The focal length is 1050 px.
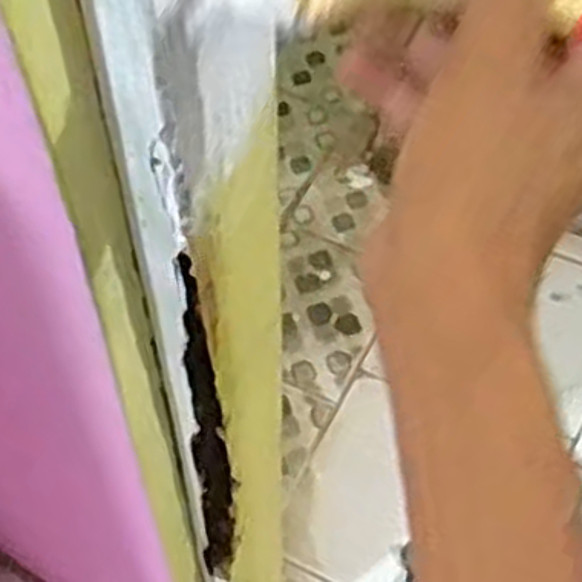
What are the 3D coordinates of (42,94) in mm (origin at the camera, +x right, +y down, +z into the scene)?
(-99, -78, 414)

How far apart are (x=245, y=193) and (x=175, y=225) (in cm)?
6.1

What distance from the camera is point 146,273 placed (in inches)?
21.51

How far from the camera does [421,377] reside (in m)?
0.310

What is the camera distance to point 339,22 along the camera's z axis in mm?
367

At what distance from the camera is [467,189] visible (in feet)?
1.010

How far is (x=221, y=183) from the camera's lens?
51.2 cm

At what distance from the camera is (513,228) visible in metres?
0.307

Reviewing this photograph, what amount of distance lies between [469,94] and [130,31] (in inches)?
5.72

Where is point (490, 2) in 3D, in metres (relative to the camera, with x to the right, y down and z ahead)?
(0.057, -0.083, 0.324)

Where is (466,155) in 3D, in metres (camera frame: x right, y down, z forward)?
(0.048, -0.038, 0.310)

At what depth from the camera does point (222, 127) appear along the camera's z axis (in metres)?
0.483

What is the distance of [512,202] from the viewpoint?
30.8 cm

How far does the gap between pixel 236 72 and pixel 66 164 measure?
86 millimetres

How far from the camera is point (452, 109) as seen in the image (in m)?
0.316
